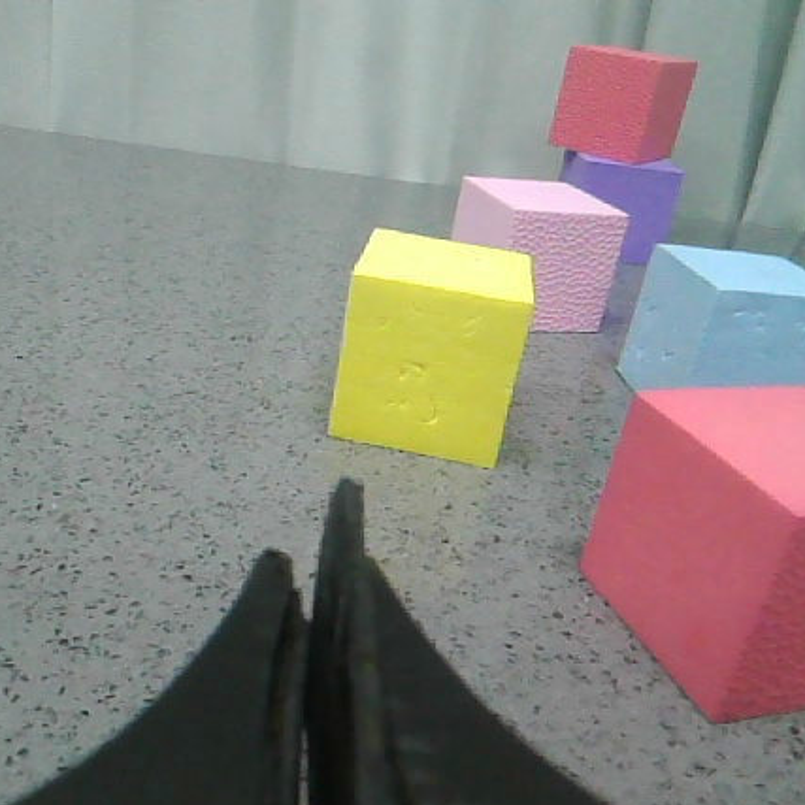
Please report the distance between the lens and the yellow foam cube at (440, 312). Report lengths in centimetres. 30.1
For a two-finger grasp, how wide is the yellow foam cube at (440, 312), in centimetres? 5.8
